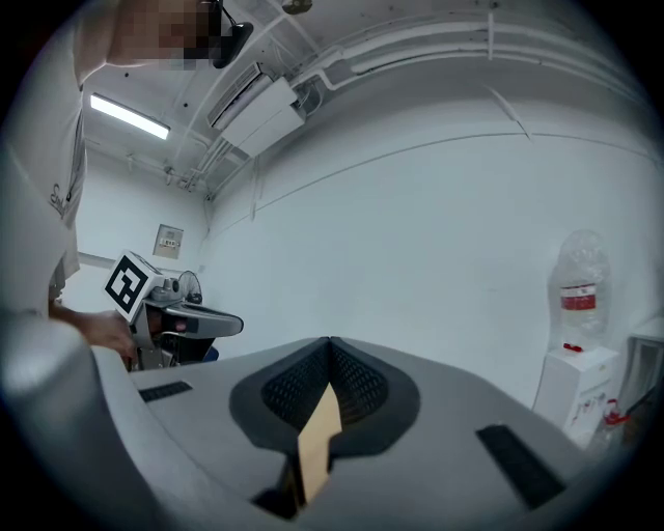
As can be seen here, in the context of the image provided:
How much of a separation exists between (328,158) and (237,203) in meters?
1.613

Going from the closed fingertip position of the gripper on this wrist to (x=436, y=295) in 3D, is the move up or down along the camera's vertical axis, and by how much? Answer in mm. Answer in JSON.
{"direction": "down", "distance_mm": 118}

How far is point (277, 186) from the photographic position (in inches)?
62.80

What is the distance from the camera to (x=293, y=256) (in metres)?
1.231

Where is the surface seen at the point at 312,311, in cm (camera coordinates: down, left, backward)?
(34.7, 14.2, -103.8)

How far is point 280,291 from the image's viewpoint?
1.229 metres

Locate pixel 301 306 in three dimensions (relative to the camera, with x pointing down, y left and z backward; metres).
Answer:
(0.328, 0.232, -1.094)

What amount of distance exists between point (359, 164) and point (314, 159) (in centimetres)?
54.4

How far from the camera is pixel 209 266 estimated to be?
7.443 feet

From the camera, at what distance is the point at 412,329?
717 millimetres

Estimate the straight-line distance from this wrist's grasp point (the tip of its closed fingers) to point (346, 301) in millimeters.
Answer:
852

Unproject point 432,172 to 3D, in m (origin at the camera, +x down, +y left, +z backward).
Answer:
(-0.549, -0.611, -0.804)

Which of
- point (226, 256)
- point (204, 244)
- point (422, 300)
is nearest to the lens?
point (422, 300)

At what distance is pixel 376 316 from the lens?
0.826 m

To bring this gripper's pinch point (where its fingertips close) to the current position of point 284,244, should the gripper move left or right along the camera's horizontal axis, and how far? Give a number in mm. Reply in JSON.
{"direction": "left", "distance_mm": 414}

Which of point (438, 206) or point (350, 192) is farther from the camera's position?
point (350, 192)

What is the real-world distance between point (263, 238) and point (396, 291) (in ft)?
4.381

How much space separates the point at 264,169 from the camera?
1.898 m

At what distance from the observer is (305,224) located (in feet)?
4.047

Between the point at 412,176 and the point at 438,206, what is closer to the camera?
the point at 438,206

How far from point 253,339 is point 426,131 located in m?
2.290

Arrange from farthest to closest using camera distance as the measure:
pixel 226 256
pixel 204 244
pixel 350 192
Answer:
pixel 204 244 → pixel 226 256 → pixel 350 192

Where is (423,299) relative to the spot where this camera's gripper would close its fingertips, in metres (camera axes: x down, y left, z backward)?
(0.141, -0.465, -0.615)

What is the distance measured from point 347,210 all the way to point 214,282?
2.225 m

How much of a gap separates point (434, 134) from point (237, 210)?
8.015 feet

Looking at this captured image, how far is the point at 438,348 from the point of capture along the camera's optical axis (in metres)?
0.631

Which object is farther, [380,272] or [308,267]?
[308,267]
